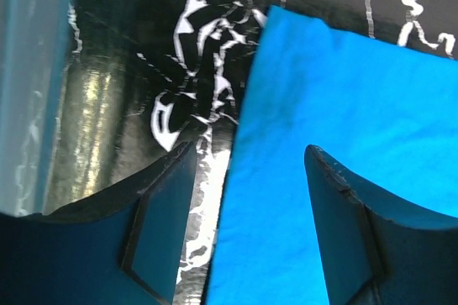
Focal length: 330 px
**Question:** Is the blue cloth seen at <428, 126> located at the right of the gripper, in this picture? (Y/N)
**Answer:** Y

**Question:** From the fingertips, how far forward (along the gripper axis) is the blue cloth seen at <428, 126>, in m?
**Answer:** 0.037

